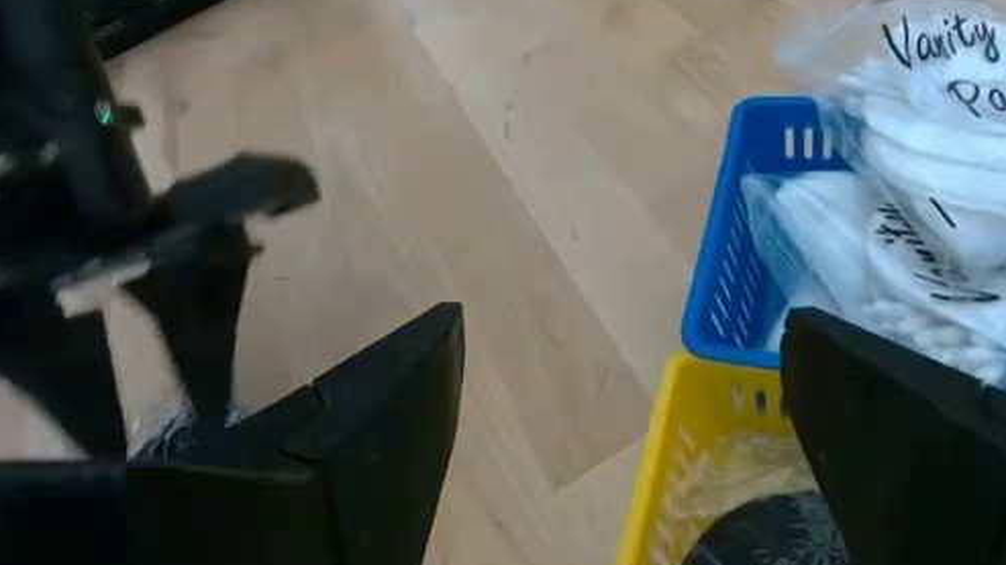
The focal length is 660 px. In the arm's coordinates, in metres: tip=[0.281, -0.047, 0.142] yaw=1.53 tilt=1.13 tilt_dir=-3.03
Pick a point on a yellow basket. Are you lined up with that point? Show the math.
Yellow basket: pixel (721, 398)
Spot straight below the gripper: (705, 516)
Gap right in the image ≈ 0.010 m
Gap up in the image ≈ 0.032 m
Image right, in the arm's axes = (cos(yaw), sin(yaw)) = (cos(1.53), sin(1.53)) = (0.041, 0.999)
Image up, in the arm's axes = (-sin(yaw), cos(yaw)) = (-0.999, 0.041)
Move = gap right · image right + gap up · image up = 0.010 · (0.041, 0.999) + 0.032 · (-0.999, 0.041) = (-0.032, 0.011) m
New position = tip + move = (0.281, -0.047) + (-0.032, 0.011) = (0.249, -0.036) m
Distance to move = √((-0.032)² + 0.011²) = 0.034 m
Lined up (within 0.02 m)? 0.034 ≥ 0.02, so no
